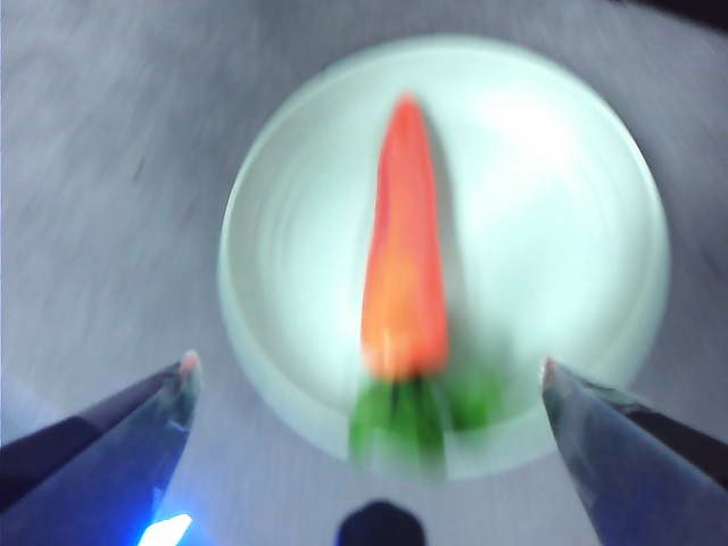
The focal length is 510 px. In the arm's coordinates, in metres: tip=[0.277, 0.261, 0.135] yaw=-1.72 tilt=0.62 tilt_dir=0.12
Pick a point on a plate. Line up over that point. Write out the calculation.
Plate: pixel (554, 232)
Where the gripper would land: (408, 378)
Offset right in the image ~ 0.067 m
Offset up in the image ~ 0.069 m
Image right, in the arm's axes = (cos(yaw), sin(yaw)) = (cos(-1.72), sin(-1.72)) = (-0.149, -0.989)
Image up, in the arm's axes = (-sin(yaw), cos(yaw)) = (0.989, -0.149)
Move = offset right * image right + offset up * image up = 0.067 * (-0.149, -0.989) + 0.069 * (0.989, -0.149) = (0.058, -0.077) m
New position = tip + move = (0.277, 0.261) + (0.058, -0.077) = (0.335, 0.184) m
Distance to move = sqrt(0.058**2 + (-0.077)**2) = 0.096 m
Lined up before the move (within 0.02 m)? 0.096 >= 0.02, so no
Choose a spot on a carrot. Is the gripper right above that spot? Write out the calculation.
Carrot: pixel (403, 313)
Where the gripper would land: (408, 378)
Offset right in the image ~ -0.001 m
Offset up in the image ~ 0.026 m
Image right, in the arm's axes = (cos(yaw), sin(yaw)) = (cos(-1.72), sin(-1.72)) = (-0.149, -0.989)
Image up, in the arm's axes = (-sin(yaw), cos(yaw)) = (0.989, -0.149)
Move = offset right * image right + offset up * image up = -0.001 * (-0.149, -0.989) + 0.026 * (0.989, -0.149) = (0.026, -0.003) m
New position = tip + move = (0.277, 0.261) + (0.026, -0.003) = (0.303, 0.258) m
Distance to move = sqrt(0.026**2 + (-0.003)**2) = 0.026 m
Lined up (within 0.02 m)? 0.026 >= 0.02, so no
